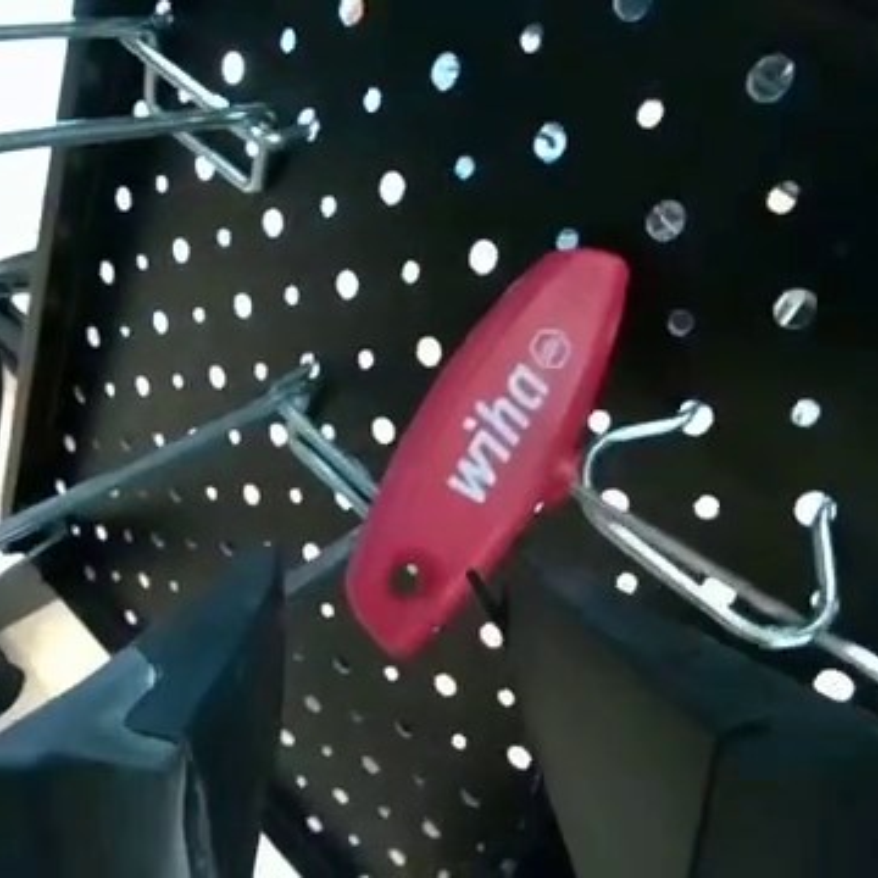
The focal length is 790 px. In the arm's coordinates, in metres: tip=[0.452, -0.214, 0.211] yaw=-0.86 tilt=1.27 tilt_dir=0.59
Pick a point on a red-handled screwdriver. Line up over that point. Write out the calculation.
Red-handled screwdriver: at (493, 452)
Where the gripper would land: below the picture
Error right in the picture ≈ 0.015 m
Error up in the picture ≈ 0.023 m
Picture right, in the arm's axes = (cos(yaw), sin(yaw)) = (cos(-0.86), sin(-0.86)) = (0.652, -0.758)
Picture up, in the arm's axes = (-sin(yaw), cos(yaw)) = (0.758, 0.652)
Move = error right · picture right + error up · picture up = 0.015 · (0.652, -0.758) + 0.023 · (0.758, 0.652) = (0.027, 0.004) m
Target = tip + move = (0.452, -0.214) + (0.027, 0.004) = (0.479, -0.210) m
Length of the move = √(0.027² + 0.004²) = 0.027 m
Already lined up (within 0.02 m)? 0.027 ≥ 0.02, so no
